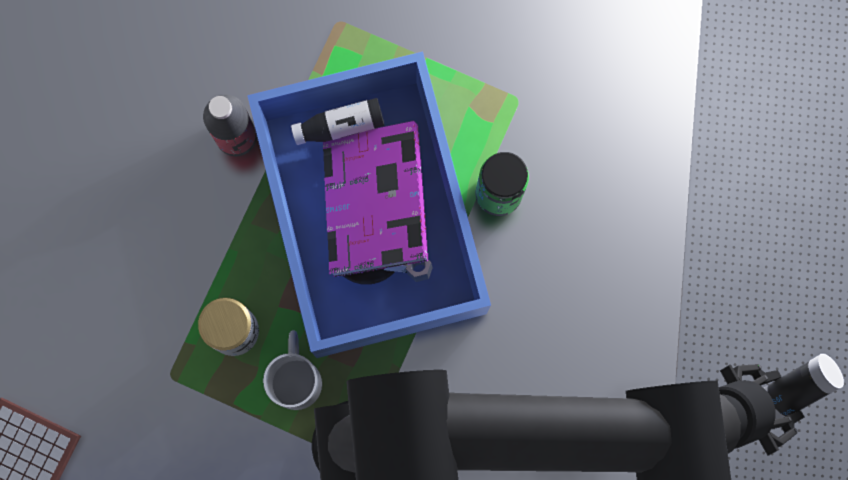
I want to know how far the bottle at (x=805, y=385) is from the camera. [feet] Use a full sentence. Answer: The camera's distance to the bottle at (x=805, y=385) comes out to 5.5ft.
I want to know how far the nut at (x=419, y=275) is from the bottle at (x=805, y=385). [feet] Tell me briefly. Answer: Straight-line distance, the nut at (x=419, y=275) to the bottle at (x=805, y=385): 1.9ft.
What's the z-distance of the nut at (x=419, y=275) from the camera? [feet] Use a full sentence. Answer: Relative to the camera, the nut at (x=419, y=275) sits at a depth of 6.5ft.
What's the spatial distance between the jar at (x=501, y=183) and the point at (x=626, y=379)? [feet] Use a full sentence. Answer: As the crow flies, the jar at (x=501, y=183) to the point at (x=626, y=379) is 1.2ft.
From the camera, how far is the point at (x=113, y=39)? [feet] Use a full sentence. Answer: The picture puts the point at (x=113, y=39) at a depth of 7.0ft.
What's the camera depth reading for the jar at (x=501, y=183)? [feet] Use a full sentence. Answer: In this image, the depth of the jar at (x=501, y=183) is roughly 6.5ft.
